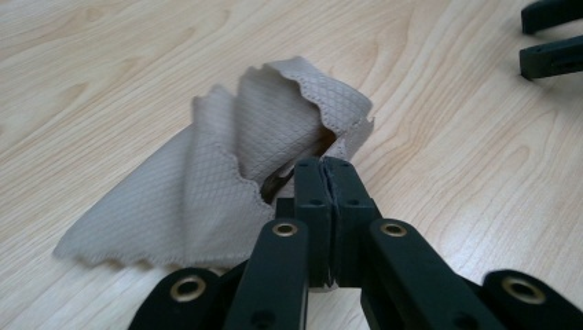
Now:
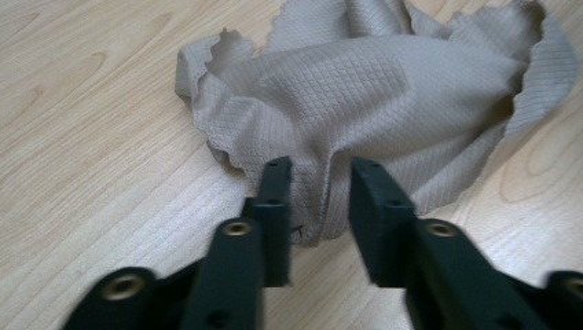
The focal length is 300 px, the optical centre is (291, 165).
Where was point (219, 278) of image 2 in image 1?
on the gripper
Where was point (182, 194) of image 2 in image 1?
[74, 298]
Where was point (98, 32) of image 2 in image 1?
out of view
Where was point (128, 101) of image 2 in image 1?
[22, 184]
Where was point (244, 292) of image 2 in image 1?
on the gripper
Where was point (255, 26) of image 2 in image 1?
[176, 100]
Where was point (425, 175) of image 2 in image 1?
hidden
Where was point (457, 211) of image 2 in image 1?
hidden
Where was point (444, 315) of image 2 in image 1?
on the gripper
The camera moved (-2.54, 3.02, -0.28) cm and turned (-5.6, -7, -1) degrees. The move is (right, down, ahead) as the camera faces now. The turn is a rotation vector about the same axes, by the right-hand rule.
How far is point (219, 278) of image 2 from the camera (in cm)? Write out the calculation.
Same point in image 1: it moves with the camera, so can't triangulate
Depth ~ 5.6 cm
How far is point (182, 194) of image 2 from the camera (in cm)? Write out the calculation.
Same point in image 1: (74, 298)
Lens distortion: small
Corrected for the turn = (74, 298) rotated by (5.6, 7, 1) degrees = (130, 253)
Parallax in y = 253 - 194 = 59 px
Pixels from centre = 253 - 165 = 88 px
Depth = (focal length * move down - pixels from centre * move ahead) / parallax = (300 * 3.02 - 88 * (-0.28)) / 59 = (906 - (-24.64)) / 59 = 930.64 / 59 = 15.8 cm
